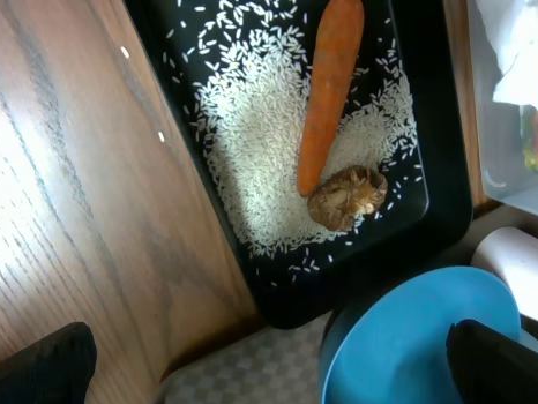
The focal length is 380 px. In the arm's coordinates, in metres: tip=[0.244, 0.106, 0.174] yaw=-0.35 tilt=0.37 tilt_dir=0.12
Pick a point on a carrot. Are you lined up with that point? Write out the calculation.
Carrot: pixel (327, 94)
Going straight down, the gripper lands at: (185, 184)
Offset right in the image: about 0.091 m
Offset up in the image: about 0.062 m
Image right, in the arm's axes = (cos(yaw), sin(yaw)) = (cos(-0.35), sin(-0.35)) = (0.939, -0.343)
Image up, in the arm's axes = (-sin(yaw), cos(yaw)) = (0.343, 0.939)
Move = offset right * image right + offset up * image up = 0.091 * (0.939, -0.343) + 0.062 * (0.343, 0.939) = (0.107, 0.027) m
Goal = tip + move = (0.244, 0.106) + (0.107, 0.027) = (0.351, 0.133) m
Distance to move = sqrt(0.107^2 + 0.027^2) = 0.110 m
Lined up (within 0.02 m)? 0.110 >= 0.02, so no
